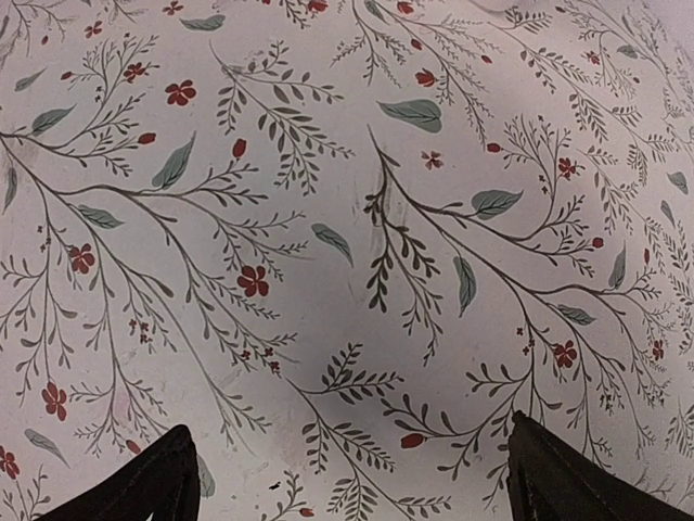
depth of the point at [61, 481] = 12.7 centimeters.
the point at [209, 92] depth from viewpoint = 16.5 centimeters.
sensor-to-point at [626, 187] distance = 19.2 centimeters.
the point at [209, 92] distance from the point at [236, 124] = 2.5 centimeters.
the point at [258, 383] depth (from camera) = 15.0 centimeters.
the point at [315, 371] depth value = 15.4 centimeters.
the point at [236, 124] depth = 16.4 centimeters.
